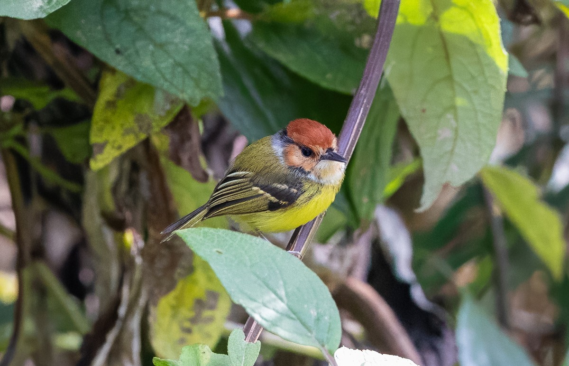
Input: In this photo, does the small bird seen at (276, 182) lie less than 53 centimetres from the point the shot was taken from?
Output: Yep
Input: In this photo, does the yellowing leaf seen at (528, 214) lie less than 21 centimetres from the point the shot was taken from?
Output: Nope
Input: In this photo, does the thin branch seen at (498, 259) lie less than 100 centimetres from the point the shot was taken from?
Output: Yep
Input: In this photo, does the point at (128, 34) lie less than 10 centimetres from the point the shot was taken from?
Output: Nope
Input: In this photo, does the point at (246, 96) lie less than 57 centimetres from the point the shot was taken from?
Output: Yep
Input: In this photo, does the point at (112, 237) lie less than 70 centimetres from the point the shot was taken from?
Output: Yep
